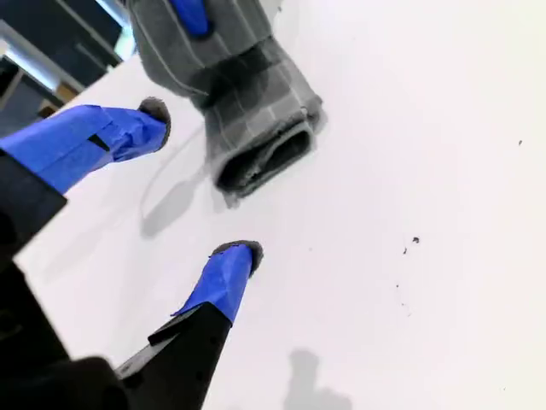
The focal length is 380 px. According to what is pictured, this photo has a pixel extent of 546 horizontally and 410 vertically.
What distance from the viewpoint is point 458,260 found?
0.173 metres

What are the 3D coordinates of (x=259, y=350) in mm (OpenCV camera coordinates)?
(-8, 76, 203)

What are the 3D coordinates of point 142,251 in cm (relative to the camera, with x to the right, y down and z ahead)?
(-9.6, 3.4, 27.7)

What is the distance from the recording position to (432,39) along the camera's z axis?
0.807 ft

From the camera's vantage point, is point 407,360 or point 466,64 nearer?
point 407,360

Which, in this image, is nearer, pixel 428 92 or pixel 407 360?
pixel 407 360

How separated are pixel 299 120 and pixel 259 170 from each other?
0.129 feet

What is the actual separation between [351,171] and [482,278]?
0.091m

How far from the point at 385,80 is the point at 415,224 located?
107mm

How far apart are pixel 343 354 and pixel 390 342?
0.89 inches

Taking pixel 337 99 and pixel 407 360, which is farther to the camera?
pixel 337 99

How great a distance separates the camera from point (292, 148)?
0.246m

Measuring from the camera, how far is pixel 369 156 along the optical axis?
0.226m

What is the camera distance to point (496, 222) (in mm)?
173

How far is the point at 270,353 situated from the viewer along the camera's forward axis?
19.9cm

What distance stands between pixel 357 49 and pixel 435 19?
5.2 cm

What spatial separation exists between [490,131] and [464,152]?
0.63 inches

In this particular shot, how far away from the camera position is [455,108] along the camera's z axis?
0.213 meters

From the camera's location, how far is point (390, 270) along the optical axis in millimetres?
186

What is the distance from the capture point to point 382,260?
0.625 ft

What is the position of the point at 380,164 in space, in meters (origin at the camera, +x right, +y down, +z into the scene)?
(0.060, -0.023, 0.220)
